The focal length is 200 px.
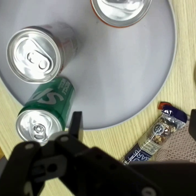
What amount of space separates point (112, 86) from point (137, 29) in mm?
92

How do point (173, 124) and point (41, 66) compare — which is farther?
point (173, 124)

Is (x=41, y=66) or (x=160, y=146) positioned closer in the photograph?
(x=41, y=66)

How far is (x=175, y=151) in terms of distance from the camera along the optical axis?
34.5 centimetres

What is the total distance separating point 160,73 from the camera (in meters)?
0.30

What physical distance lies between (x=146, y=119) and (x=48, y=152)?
0.837ft

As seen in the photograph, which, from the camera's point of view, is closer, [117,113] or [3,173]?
[3,173]

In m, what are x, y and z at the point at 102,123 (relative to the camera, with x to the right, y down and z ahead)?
(0.007, 0.043, 0.333)

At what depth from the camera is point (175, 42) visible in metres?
0.27

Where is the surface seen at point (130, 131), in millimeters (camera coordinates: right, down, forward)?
(56, 59, 351)

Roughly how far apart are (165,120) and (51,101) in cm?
18.7

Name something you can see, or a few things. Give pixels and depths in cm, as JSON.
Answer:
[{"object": "round grey plate", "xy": [113, 82], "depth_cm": 31.1}, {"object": "snack bar", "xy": [154, 135], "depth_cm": 32.8}, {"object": "green can", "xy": [51, 101], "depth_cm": 23.5}]

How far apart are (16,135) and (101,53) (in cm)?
21.4

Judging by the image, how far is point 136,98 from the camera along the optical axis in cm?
31.7

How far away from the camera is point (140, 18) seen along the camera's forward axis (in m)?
0.18

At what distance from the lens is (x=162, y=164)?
92 mm

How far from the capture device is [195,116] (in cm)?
14.8

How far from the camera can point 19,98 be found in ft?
1.04
